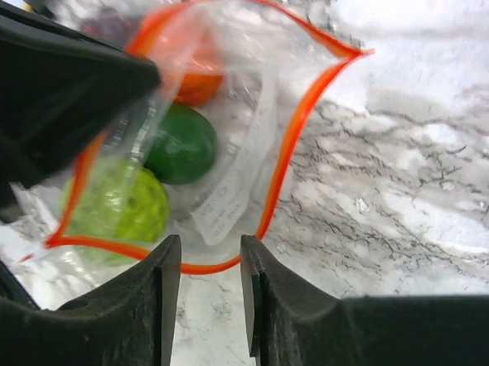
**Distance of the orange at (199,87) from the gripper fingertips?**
16.4 cm, roughly.

